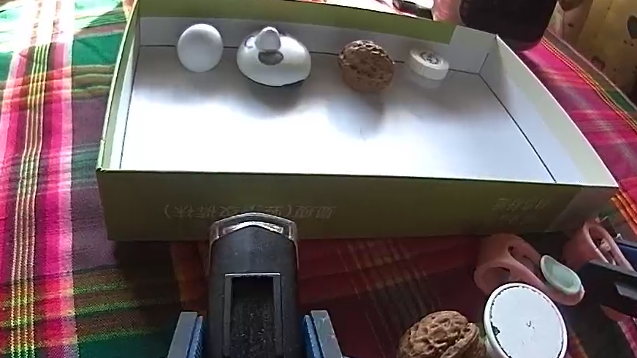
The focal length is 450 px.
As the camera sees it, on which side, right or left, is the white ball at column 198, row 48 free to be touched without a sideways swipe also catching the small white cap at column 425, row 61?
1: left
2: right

1

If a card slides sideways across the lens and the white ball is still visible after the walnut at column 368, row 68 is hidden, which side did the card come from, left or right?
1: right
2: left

1

